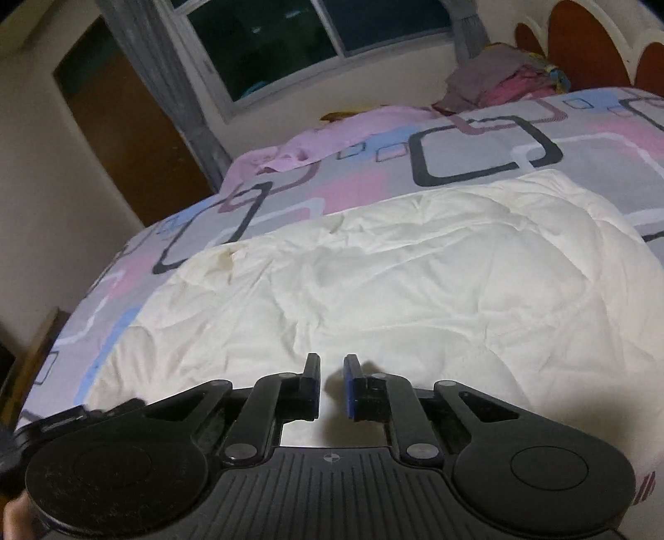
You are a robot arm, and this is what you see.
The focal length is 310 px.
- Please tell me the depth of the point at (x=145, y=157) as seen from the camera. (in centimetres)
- 189.8 centimetres
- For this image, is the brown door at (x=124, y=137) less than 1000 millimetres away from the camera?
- No
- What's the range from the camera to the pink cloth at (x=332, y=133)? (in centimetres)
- 87.0 centimetres
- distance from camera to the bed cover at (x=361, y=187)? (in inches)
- 19.3 inches
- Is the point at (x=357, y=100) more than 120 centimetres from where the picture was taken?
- Yes
